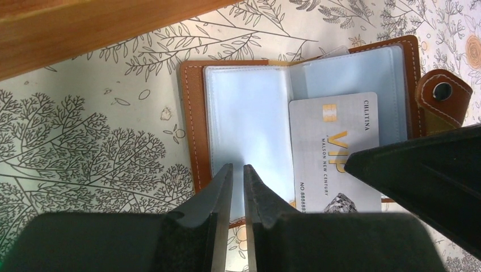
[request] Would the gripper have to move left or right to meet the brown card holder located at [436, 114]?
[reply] Right
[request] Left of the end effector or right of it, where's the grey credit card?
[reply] Right
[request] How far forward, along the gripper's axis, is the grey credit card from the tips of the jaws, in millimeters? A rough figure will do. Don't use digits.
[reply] Twenty-six millimetres
